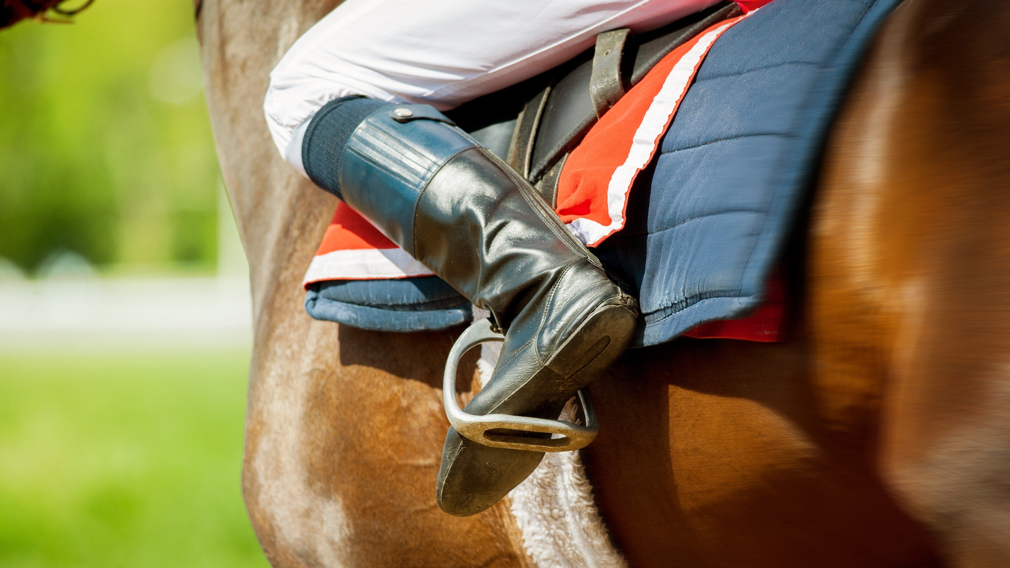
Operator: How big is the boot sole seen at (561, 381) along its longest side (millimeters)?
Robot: ~272 millimeters
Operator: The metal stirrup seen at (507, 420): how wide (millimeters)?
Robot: ~110 millimeters
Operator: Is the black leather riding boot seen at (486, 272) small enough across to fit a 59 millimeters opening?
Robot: no
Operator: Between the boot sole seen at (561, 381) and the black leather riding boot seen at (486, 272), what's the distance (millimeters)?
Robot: ~134 millimeters
